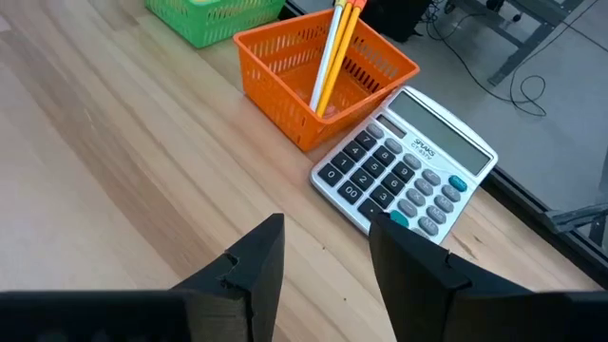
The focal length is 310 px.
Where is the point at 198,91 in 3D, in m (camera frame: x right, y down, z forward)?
(-0.096, -0.075, 0.285)

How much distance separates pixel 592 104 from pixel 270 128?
3336 mm

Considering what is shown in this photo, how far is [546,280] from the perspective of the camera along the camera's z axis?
10.95 inches

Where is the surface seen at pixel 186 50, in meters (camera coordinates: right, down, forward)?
(-0.116, -0.123, 0.311)

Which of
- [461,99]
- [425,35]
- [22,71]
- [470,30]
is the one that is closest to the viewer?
[22,71]

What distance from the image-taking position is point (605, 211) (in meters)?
0.315

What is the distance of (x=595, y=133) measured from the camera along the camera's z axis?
7.433 feet

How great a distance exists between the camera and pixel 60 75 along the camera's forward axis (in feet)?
0.828

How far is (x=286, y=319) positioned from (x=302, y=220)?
0.072 m

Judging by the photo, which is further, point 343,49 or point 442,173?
point 343,49

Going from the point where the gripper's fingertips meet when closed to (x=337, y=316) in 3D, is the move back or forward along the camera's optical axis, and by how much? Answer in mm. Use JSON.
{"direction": "forward", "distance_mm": 100}

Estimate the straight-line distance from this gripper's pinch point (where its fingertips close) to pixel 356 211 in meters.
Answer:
0.141

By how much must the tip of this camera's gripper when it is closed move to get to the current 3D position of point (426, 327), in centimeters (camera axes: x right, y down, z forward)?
(1.8, 1.7, -4.0)

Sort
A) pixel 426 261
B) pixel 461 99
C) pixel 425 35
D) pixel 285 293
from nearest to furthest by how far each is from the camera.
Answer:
pixel 426 261
pixel 285 293
pixel 461 99
pixel 425 35

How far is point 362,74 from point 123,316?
34.6cm

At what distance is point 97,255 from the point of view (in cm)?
18.8

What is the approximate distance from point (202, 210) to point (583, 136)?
2905mm

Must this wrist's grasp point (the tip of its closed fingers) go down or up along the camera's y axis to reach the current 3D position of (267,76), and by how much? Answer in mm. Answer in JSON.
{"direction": "up", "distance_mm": 95}

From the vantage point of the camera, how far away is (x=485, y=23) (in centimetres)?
230.9

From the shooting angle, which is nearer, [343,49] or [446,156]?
[446,156]

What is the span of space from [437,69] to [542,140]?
0.830 m

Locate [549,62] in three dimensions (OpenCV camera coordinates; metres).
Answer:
(2.221, -0.986, 2.735)

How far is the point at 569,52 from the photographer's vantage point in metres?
2.965

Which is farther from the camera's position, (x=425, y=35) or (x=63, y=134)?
(x=425, y=35)

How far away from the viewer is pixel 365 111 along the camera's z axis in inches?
11.12

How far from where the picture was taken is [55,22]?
28.2 cm

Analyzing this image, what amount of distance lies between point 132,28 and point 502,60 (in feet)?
9.585
